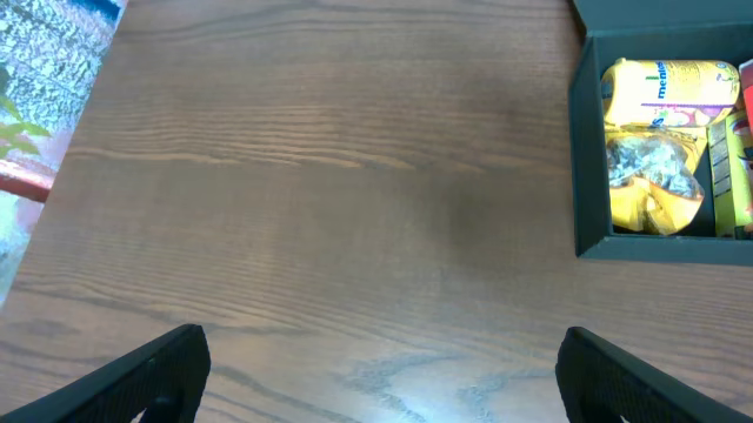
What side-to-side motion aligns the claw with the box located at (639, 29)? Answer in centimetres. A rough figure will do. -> 22 centimetres right
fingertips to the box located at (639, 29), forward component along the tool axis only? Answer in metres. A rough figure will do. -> 0.28 metres
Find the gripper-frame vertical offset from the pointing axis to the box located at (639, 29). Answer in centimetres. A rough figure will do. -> 7 centimetres up
